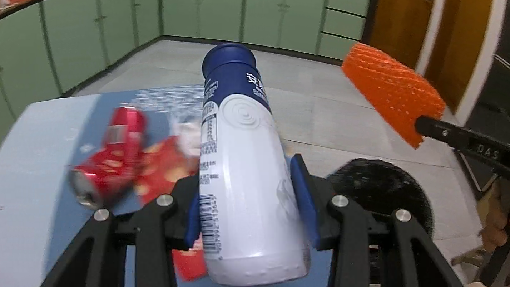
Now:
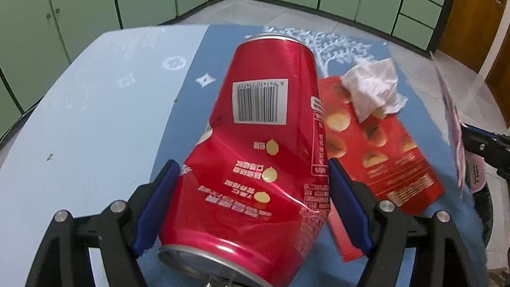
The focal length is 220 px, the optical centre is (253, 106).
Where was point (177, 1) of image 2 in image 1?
[107, 52]
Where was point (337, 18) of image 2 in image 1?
[261, 48]
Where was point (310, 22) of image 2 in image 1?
hidden
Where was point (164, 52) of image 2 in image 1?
[66, 124]
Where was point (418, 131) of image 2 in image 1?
hidden
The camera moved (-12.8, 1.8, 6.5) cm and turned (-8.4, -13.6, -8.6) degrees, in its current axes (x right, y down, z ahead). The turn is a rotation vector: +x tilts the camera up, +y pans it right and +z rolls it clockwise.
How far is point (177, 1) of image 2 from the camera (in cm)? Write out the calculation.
Same point in image 1: (107, 52)
Lens distortion: too large to triangulate
Estimated depth ≈ 154.7 cm
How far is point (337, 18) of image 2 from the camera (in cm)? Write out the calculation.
Same point in image 1: (261, 48)
Lens distortion: too large to triangulate
Estimated depth ≈ 182.0 cm
